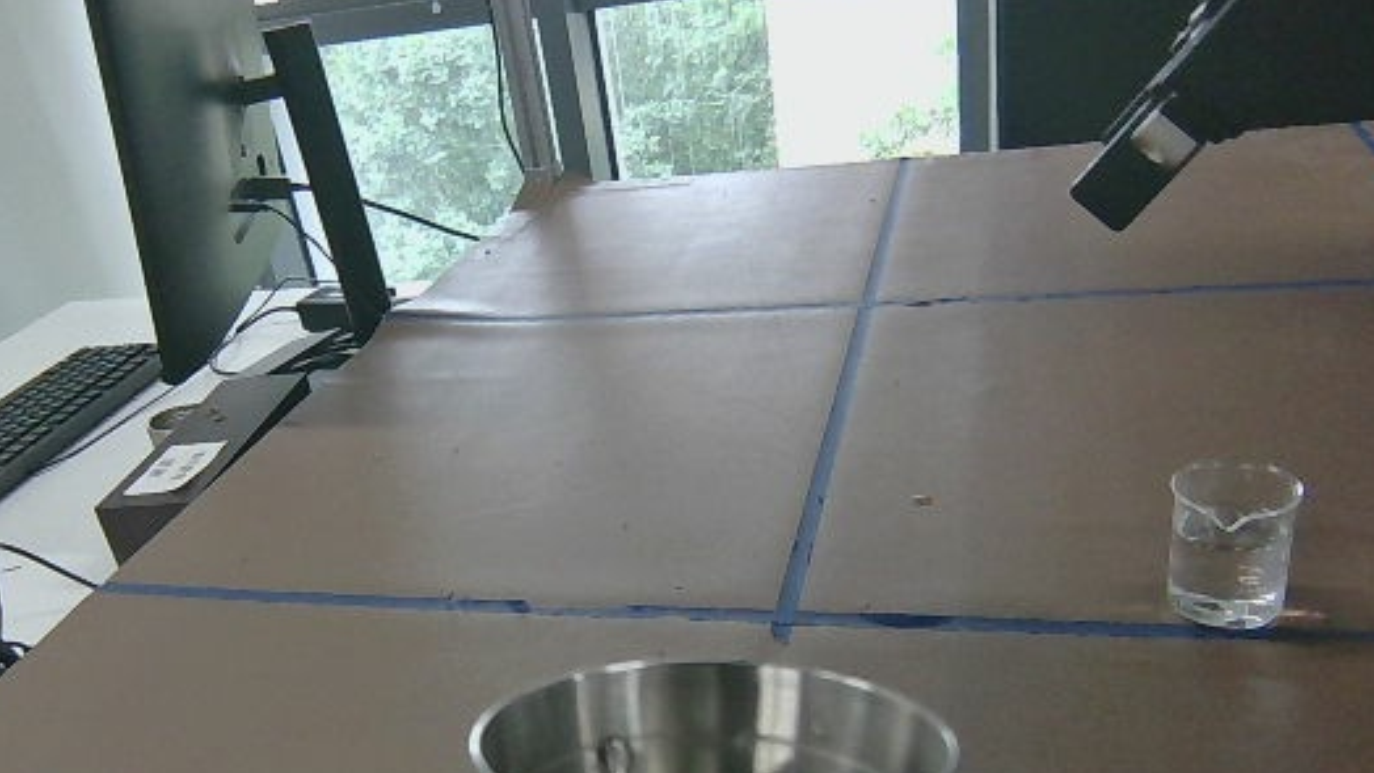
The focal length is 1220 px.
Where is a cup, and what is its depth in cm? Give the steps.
Pixel: (1231, 514)
Endpoints: (1232, 628), (1237, 462)
Size in the image = sqrt((1237 - 1232)^2 + (628 - 462)^2) = 166 px
Physical size: about 7.1 cm
Distance = focal length * physical size / size in the image = 1220 * 7.1 / 166 = 52.2 cm
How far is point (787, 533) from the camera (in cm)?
64.4
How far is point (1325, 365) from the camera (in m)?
0.712
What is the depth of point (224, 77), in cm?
99.4
